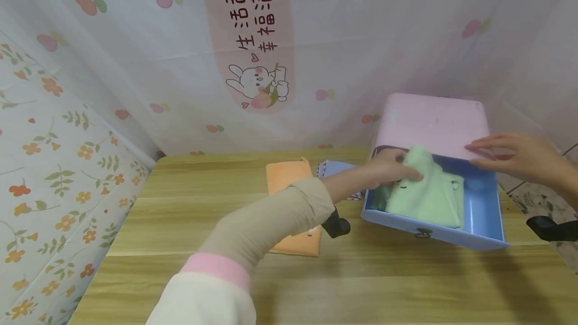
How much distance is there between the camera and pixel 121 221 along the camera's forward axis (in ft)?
1.84

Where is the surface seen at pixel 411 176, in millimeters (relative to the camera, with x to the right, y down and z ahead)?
(190, 22, 320)

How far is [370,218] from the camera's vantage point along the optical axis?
1.173ft

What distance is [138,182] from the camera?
0.62m

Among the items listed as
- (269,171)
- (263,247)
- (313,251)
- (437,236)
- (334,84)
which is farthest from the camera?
(269,171)

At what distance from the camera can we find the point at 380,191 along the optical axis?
0.40 m

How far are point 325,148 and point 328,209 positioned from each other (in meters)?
0.47

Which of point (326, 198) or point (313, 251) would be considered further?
point (313, 251)

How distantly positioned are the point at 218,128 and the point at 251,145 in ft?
0.40

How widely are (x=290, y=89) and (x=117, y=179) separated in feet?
1.68

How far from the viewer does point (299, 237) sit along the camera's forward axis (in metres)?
0.49

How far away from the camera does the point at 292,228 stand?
9.57 inches

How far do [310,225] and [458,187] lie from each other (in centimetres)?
30.8

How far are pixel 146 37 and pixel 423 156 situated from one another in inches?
21.86

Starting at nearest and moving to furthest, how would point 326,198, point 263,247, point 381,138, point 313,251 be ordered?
point 263,247 → point 326,198 → point 381,138 → point 313,251

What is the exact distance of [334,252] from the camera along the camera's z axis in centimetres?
47.2

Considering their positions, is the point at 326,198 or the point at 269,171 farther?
the point at 269,171

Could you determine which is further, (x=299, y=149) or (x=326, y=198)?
(x=299, y=149)

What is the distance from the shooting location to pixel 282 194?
24.9cm

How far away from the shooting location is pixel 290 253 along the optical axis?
0.48 m

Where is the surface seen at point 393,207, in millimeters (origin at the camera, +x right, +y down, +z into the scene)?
(166, 76, 328)

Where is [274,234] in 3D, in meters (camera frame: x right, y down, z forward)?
(-0.012, 0.086, 0.228)

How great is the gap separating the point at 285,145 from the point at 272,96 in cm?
18.8
